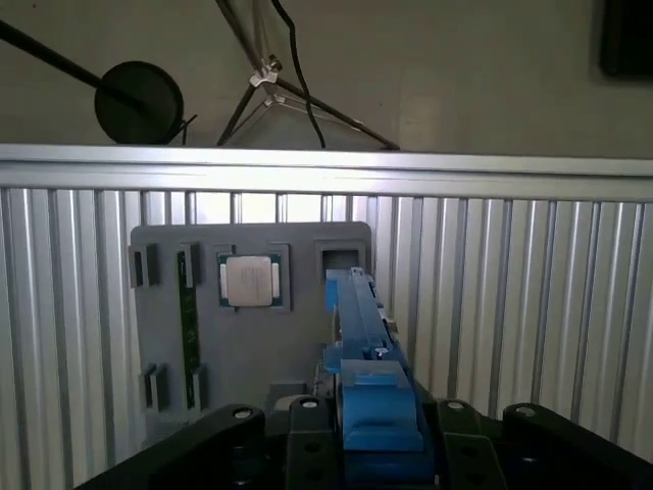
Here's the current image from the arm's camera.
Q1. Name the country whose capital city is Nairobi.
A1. Nairobi is the capital of Kenya.

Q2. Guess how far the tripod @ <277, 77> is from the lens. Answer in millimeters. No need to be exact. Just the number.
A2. 756

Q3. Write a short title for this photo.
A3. Gripper over a computer parts board

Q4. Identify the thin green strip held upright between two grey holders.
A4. It looks like a computer memory module.

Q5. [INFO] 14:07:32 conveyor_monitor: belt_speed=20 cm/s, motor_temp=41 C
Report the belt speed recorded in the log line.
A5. The belt speed recorded is 20 cm/s.

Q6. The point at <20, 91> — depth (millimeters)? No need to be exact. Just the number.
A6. 1094

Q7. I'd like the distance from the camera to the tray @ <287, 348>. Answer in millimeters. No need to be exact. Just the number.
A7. 352

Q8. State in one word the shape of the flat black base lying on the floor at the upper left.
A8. Round

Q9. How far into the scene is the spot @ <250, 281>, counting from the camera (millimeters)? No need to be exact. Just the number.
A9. 337

